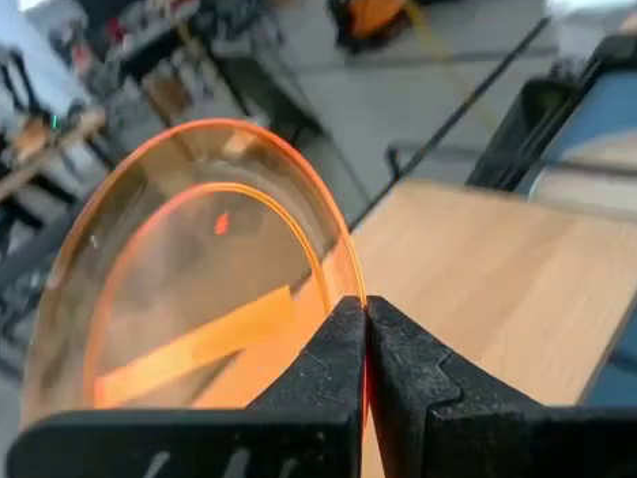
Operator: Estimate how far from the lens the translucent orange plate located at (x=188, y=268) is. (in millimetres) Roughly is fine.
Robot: The translucent orange plate located at (x=188, y=268) appears at a camera distance of 171 mm.
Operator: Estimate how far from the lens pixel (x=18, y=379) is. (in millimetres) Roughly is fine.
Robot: Pixel (x=18, y=379) appears at a camera distance of 2262 mm.
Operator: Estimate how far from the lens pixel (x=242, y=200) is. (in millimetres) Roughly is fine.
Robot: Pixel (x=242, y=200) appears at a camera distance of 164 mm.
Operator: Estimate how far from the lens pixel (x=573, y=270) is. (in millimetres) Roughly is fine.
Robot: Pixel (x=573, y=270) appears at a camera distance of 249 mm.
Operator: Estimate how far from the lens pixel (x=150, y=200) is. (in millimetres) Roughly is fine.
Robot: Pixel (x=150, y=200) appears at a camera distance of 182 mm.
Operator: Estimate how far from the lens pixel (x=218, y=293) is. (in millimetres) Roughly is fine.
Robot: Pixel (x=218, y=293) appears at a camera distance of 162 mm.
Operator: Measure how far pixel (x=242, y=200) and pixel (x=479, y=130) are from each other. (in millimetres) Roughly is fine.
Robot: From pixel (x=242, y=200) to pixel (x=479, y=130) it is 2457 mm.
